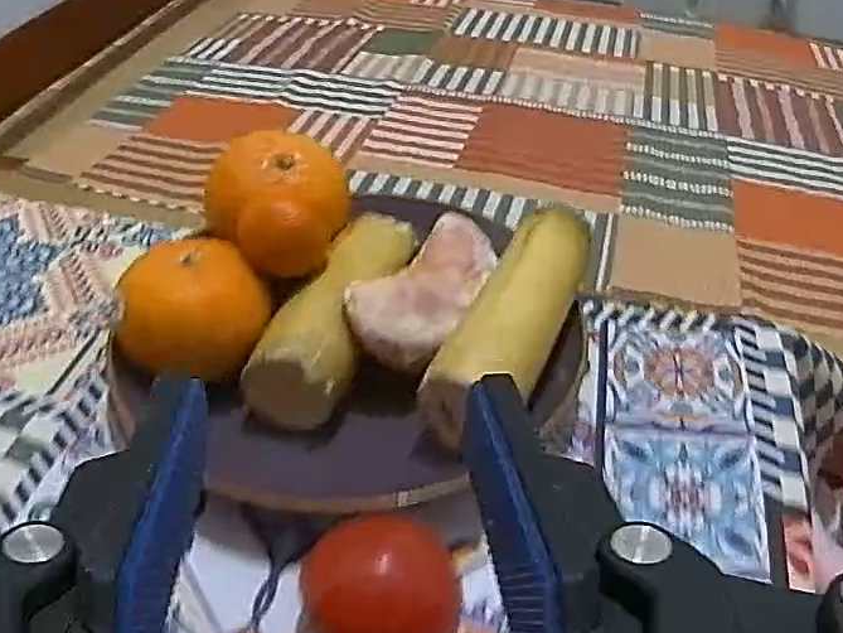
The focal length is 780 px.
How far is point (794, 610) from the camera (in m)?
0.066
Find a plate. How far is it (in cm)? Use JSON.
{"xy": [376, 455], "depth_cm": 27.1}
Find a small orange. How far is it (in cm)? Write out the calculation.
Location: (194, 303)
Edges: (118, 297), (269, 317)
Apparent size = √((269 − 118)² + (317 − 297)²) = 152 px
Physical size ≈ 5.9 cm
Depth = focal length × physical size / apparent size = 780 × 5.9 / 152 = 30.3 cm
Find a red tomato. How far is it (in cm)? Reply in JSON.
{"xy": [383, 593], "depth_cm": 19.5}
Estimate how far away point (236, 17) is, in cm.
127.7
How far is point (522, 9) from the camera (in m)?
1.241
